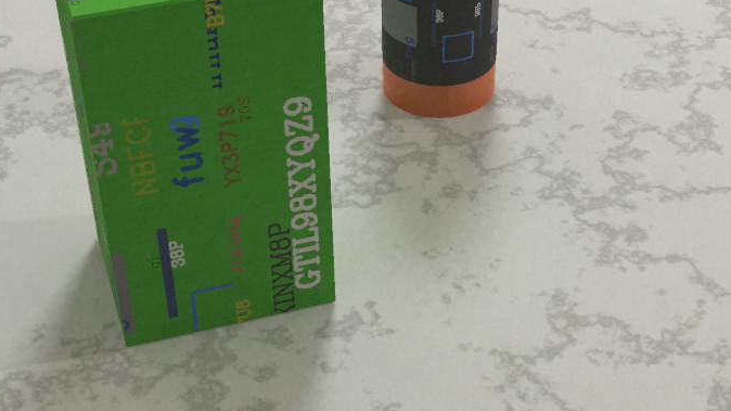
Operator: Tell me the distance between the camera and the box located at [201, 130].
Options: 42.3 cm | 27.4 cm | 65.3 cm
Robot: 42.3 cm
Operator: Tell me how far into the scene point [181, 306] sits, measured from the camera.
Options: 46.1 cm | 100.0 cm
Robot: 46.1 cm
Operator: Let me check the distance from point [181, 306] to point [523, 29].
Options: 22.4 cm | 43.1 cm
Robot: 22.4 cm
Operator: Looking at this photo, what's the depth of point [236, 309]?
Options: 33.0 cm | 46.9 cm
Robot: 46.9 cm
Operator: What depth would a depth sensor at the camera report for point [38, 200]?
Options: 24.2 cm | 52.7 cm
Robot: 52.7 cm
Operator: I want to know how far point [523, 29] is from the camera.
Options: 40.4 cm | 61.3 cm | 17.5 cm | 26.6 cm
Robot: 61.3 cm
